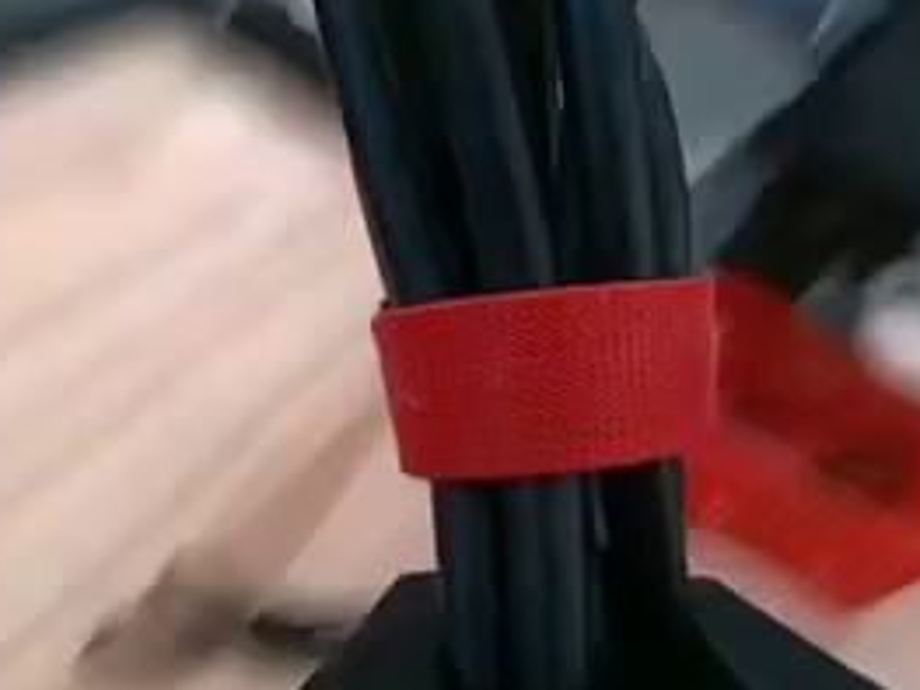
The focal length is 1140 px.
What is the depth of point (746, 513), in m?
0.496
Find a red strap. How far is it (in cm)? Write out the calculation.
Position in the image: (543, 380)
Edge pixels: (388, 398), (712, 365)
Size in pixels = √((712 − 388)² + (398 − 365)²) = 326 px
Physical size ≈ 2.6 cm
Distance = focal length × physical size ÷ size in pixels = 1140 × 2.6 ÷ 326 = 9.1 cm
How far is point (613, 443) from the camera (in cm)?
8.5
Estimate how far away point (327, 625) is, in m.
0.394
